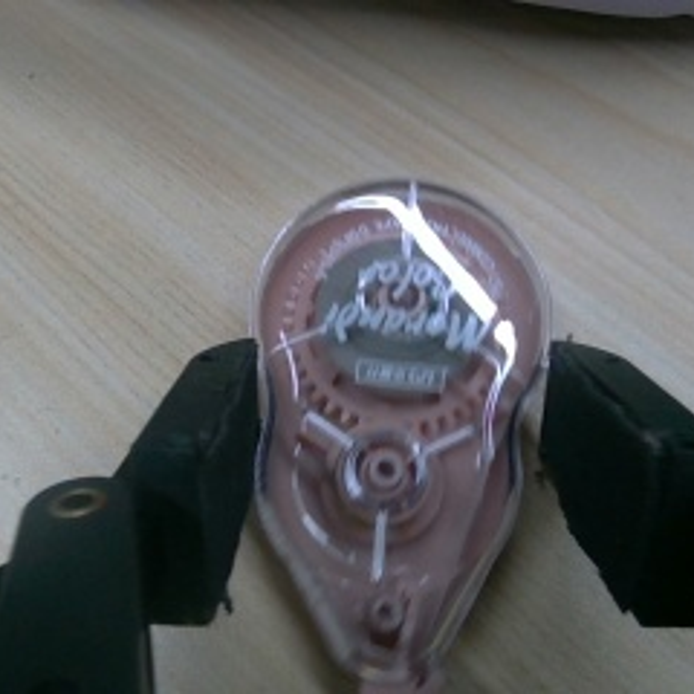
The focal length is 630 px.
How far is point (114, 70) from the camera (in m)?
0.143
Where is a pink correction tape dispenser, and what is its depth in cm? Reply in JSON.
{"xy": [397, 325], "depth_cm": 9.1}
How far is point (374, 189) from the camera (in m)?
0.100
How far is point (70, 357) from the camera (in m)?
0.116
